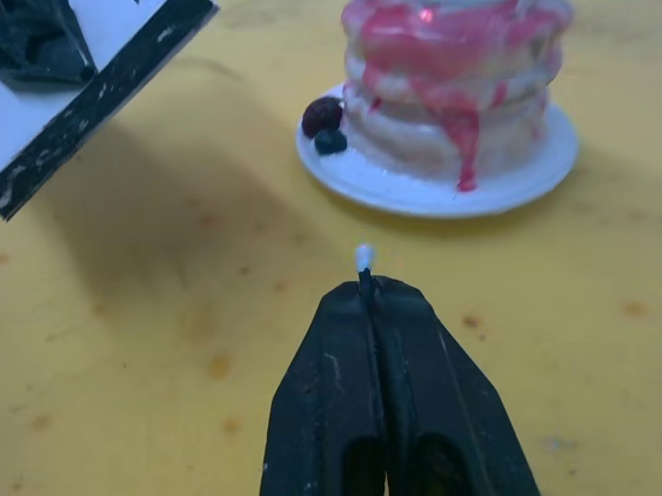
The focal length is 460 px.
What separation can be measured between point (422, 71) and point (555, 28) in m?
0.045

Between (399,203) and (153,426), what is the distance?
0.360ft

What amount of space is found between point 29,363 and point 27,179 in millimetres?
63

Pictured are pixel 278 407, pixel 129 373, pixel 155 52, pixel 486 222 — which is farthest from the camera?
pixel 486 222

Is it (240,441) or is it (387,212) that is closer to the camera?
(240,441)

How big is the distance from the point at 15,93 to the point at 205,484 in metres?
0.123

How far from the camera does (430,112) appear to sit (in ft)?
0.523

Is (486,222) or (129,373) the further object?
(486,222)

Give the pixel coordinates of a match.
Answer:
(363, 257)

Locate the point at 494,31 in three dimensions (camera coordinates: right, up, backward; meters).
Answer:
(0.052, 0.069, -0.143)

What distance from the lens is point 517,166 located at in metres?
0.171

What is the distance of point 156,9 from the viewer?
12.1 centimetres

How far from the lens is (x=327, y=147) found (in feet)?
0.630

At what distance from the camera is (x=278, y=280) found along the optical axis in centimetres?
16.6

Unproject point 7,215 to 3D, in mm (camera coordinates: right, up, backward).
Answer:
(-89, 9, -124)

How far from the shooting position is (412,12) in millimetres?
150

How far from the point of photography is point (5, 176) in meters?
0.123

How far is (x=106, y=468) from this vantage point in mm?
122
